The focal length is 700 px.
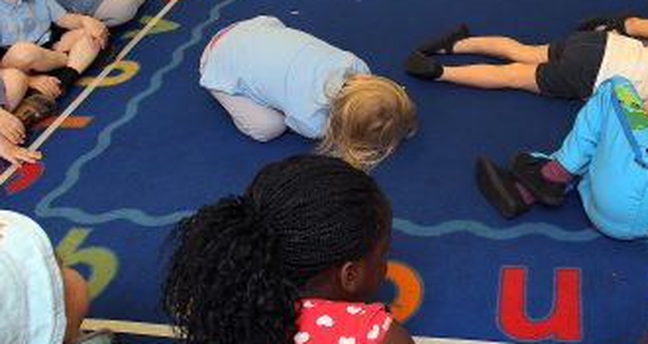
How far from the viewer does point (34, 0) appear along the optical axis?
2694 millimetres

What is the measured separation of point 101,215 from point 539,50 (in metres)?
1.38

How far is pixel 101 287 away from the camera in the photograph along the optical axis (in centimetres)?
182

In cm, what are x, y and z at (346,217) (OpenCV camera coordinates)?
(4, 6, 100)

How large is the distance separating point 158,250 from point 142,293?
0.13 metres

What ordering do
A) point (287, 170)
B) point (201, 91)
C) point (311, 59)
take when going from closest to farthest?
point (287, 170) → point (311, 59) → point (201, 91)

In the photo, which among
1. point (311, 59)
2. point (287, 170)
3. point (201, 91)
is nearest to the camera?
point (287, 170)

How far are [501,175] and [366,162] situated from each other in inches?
15.6

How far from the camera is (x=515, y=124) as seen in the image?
6.65 ft

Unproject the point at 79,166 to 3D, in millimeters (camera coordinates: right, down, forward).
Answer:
(-680, -29, 2245)

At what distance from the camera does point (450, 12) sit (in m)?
2.64

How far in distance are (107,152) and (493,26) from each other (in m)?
1.35

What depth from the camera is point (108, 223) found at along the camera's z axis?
2005 mm

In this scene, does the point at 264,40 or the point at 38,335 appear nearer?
the point at 38,335

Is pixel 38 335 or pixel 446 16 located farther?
pixel 446 16

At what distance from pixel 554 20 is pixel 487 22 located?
0.83 ft

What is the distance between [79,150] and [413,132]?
1.00 m

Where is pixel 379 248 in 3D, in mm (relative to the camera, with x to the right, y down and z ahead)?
(89, 113, 1063)

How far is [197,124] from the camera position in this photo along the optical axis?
231 cm

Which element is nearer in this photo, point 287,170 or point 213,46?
point 287,170

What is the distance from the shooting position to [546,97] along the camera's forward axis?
2111 millimetres

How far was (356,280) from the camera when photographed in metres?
1.05

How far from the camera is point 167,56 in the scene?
274cm
